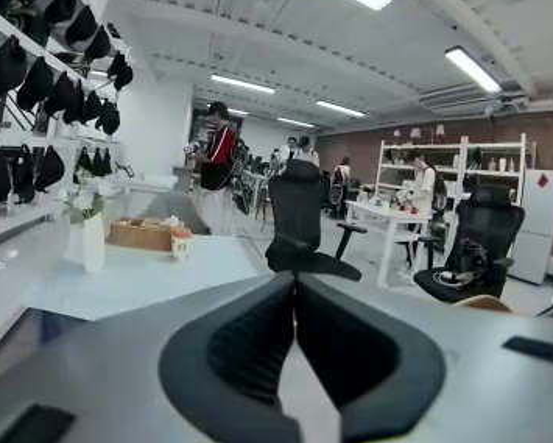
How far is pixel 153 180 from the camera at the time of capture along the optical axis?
2139mm

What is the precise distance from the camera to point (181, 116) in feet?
17.26

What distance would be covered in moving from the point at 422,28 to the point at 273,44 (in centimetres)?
196.4

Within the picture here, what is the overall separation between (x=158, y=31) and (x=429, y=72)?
4.52 m

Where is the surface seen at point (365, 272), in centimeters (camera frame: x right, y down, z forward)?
(104.6, 63.7, 278.6)

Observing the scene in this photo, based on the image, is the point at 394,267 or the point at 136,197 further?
the point at 394,267

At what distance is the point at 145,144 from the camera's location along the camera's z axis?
5.20 m

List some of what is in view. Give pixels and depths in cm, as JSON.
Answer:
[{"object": "vase", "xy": [92, 239], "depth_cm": 69.2}, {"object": "tray", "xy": [147, 236], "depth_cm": 98.9}]

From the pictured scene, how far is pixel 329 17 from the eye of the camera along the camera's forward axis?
6.708 ft

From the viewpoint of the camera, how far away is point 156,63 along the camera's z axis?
396.6cm

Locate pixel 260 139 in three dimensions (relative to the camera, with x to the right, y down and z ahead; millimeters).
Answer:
(-394, -1944, 5411)

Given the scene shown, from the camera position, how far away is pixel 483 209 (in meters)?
1.48

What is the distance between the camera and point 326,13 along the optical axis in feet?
6.45

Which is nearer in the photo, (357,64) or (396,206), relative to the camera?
(396,206)

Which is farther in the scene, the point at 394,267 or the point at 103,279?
the point at 394,267

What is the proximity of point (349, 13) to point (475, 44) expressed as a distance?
5.438ft

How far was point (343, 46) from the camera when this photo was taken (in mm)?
2628

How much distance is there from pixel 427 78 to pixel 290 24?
2502mm
